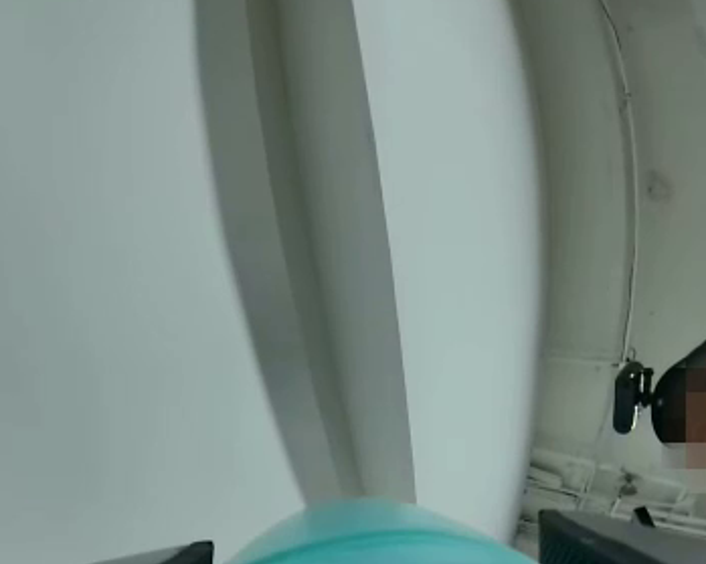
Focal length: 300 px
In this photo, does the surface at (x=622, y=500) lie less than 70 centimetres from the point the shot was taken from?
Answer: No.
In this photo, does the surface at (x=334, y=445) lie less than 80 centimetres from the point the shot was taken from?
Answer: Yes.
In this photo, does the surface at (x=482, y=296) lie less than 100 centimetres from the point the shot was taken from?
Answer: Yes.
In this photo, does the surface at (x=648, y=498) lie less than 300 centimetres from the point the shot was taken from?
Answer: Yes.
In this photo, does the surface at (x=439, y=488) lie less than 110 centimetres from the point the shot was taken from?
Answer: Yes.
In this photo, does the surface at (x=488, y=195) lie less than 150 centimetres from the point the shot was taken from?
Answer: Yes.
